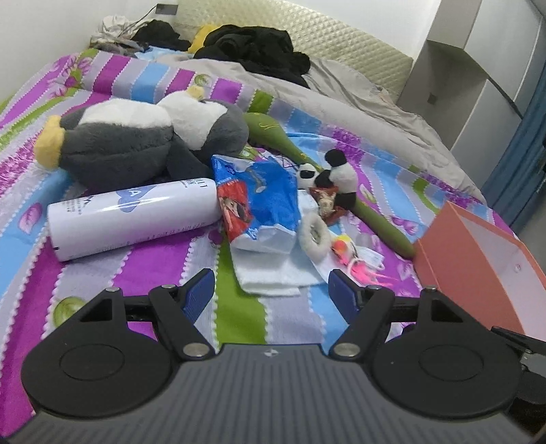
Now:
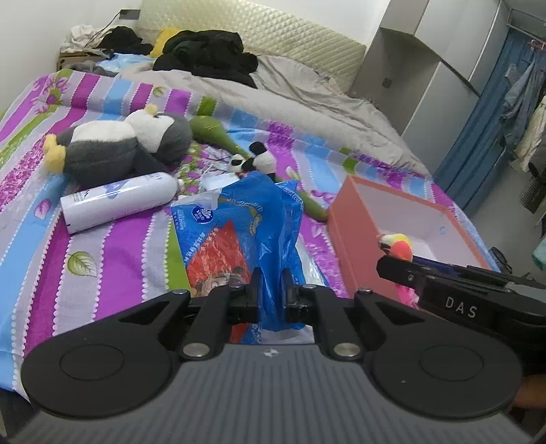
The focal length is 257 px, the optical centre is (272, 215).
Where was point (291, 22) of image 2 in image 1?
[338, 28]
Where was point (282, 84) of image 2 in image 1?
[337, 89]
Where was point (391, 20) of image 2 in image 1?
[439, 33]
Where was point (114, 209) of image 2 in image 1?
[130, 228]
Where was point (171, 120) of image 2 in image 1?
[223, 109]
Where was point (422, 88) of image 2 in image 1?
[469, 107]
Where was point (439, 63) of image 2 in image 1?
[486, 81]
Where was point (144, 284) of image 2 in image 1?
hidden
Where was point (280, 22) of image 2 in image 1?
[327, 27]
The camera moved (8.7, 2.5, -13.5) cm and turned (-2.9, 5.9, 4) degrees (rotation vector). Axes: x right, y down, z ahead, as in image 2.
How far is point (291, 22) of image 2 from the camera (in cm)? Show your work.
Same point in image 1: (338, 28)
Lens distortion: too large to triangulate
Depth by eye ≈ 155.6 cm
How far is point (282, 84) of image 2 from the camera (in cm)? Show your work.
Same point in image 1: (337, 89)
Lens distortion: too large to triangulate
Depth by eye ≈ 106.3 cm
